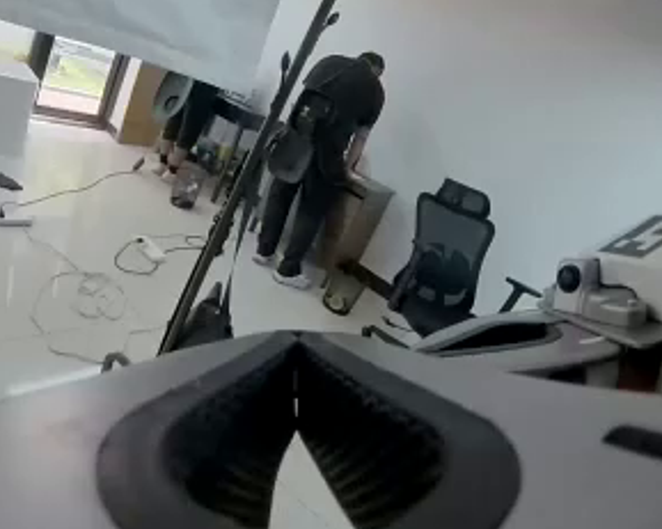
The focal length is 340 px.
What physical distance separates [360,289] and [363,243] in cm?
42.1

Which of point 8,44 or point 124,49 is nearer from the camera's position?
point 124,49

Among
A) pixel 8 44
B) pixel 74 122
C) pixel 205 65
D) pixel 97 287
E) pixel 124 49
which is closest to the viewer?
pixel 124 49

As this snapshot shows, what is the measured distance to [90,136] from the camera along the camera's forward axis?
274.4 cm

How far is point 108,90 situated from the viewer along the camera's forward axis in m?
2.861

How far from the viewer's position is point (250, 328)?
1.980m

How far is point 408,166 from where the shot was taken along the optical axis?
2800 mm

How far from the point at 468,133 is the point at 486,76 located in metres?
0.491

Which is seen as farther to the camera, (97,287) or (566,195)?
(566,195)

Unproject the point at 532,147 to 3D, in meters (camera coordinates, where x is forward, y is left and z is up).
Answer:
(2.386, -1.572, 0.812)

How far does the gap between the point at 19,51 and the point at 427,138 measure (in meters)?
3.712

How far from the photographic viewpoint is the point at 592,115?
2.147 m

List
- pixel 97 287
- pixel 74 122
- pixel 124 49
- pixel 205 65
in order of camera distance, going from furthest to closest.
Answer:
pixel 74 122
pixel 97 287
pixel 205 65
pixel 124 49

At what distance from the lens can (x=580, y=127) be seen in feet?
7.231

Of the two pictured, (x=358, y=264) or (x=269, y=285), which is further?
(x=358, y=264)

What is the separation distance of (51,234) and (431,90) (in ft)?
9.472

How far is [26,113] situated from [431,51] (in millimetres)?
3277

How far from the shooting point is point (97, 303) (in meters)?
1.374

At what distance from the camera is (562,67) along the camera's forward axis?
2132mm

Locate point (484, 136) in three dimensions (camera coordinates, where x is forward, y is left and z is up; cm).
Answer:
(250.8, -123.9, 95.4)

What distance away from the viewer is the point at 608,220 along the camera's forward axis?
2291mm

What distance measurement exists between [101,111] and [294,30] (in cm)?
226.0

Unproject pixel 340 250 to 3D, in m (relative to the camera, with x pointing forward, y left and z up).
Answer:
(2.812, -0.075, 0.107)
